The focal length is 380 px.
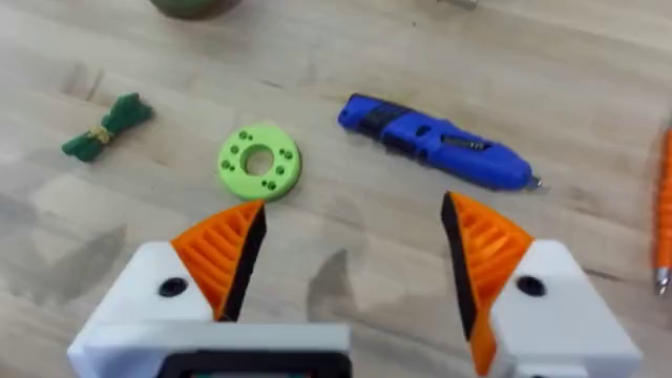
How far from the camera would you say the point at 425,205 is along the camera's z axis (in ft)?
1.372

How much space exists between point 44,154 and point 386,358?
0.456 metres

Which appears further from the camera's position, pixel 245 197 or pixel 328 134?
pixel 328 134

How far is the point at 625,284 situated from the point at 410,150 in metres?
0.254

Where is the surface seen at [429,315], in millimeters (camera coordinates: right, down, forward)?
(90, 133, 387)

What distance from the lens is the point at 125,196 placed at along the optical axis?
438 millimetres

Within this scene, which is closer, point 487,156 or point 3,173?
point 487,156

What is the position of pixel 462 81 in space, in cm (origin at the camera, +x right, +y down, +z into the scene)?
(14.5, -12.2, 45.9)

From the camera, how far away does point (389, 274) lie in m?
0.400

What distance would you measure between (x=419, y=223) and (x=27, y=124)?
1.592 feet

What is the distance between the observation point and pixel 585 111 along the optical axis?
17.37 inches

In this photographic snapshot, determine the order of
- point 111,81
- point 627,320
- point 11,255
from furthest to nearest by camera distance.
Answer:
point 111,81 → point 11,255 → point 627,320

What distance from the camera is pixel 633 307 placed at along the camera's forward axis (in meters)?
0.379

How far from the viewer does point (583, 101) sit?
44.5cm

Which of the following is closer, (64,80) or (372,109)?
(372,109)

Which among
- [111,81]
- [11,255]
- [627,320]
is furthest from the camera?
[111,81]

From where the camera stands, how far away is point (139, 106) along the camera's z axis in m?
0.448

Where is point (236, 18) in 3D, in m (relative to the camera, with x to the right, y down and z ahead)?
(-0.135, -0.215, 0.499)

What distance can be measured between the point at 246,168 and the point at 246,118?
0.065m

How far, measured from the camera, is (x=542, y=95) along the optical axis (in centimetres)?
44.9

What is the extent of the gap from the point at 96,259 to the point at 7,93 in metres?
0.256

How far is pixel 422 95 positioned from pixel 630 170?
0.241 meters

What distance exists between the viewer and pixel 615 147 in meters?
0.427
